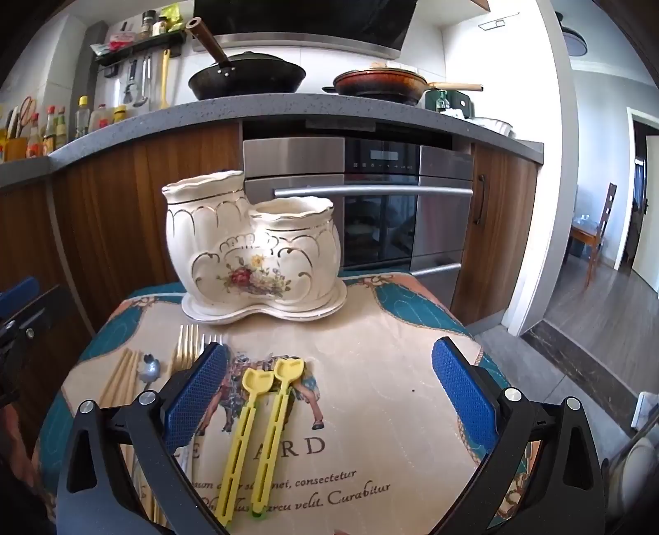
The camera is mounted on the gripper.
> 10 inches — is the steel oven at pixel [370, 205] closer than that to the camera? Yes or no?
No.
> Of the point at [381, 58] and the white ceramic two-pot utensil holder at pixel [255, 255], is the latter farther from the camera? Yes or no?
No.
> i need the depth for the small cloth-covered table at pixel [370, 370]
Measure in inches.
About 7.8 inches.
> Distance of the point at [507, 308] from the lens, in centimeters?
About 96.2 centimeters.
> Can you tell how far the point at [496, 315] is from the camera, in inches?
About 37.4 inches.
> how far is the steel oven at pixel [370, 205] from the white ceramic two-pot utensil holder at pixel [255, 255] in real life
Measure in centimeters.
About 38.4 centimeters.
